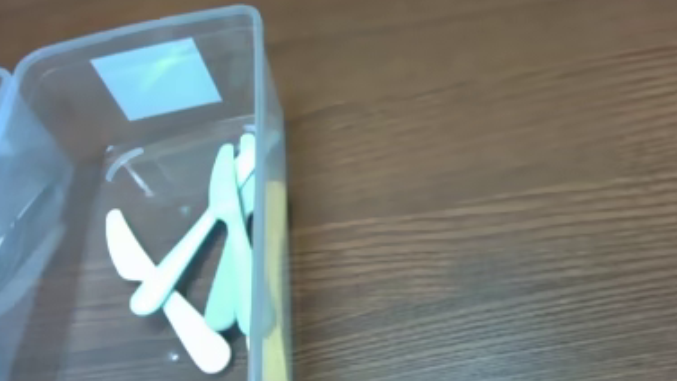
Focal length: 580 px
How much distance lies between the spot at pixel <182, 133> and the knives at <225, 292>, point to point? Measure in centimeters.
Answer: 17.4
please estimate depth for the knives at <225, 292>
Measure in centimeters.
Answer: 39.4
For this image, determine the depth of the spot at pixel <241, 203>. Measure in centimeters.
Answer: 43.8
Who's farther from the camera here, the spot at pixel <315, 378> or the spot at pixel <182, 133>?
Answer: spot at pixel <182, 133>
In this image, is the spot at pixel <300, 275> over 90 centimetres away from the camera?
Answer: no
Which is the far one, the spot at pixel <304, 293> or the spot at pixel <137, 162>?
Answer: spot at pixel <137, 162>
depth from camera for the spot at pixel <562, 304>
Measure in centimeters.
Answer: 34.4
